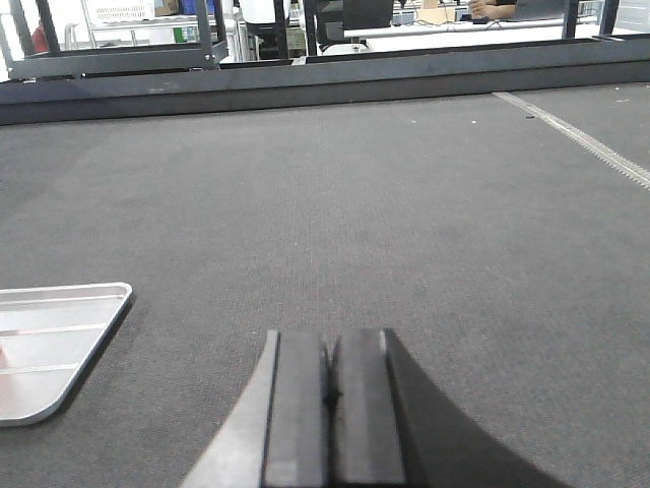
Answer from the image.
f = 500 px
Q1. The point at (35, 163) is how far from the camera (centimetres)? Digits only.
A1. 76.2

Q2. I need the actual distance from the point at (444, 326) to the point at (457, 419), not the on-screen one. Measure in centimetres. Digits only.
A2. 26.5

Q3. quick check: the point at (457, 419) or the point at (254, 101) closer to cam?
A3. point at (457, 419)

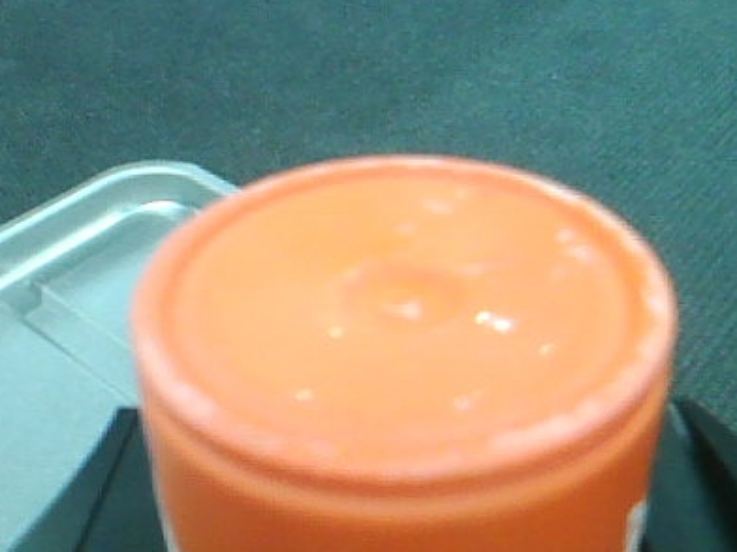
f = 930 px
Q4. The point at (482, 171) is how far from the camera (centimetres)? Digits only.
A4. 8.8

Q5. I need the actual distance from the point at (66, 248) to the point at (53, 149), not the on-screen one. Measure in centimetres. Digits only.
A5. 5.0

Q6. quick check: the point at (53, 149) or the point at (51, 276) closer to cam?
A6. point at (51, 276)

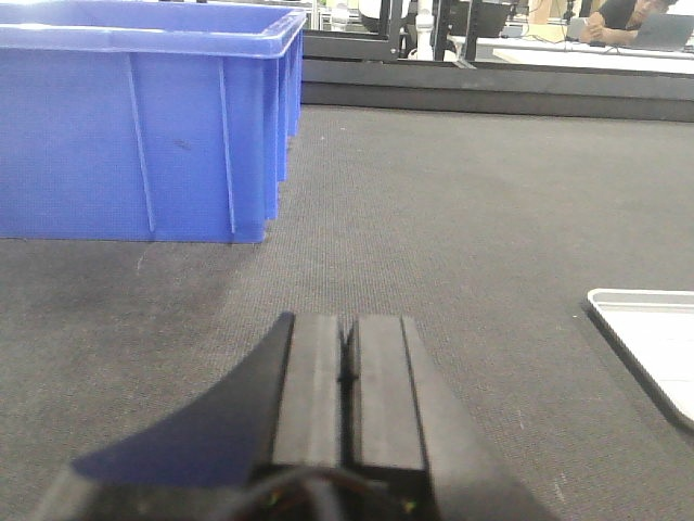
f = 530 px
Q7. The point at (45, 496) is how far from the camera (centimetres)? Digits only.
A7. 23.4

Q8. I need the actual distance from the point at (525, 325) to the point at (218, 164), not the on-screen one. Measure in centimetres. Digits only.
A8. 25.8

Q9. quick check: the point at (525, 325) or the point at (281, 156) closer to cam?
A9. point at (525, 325)

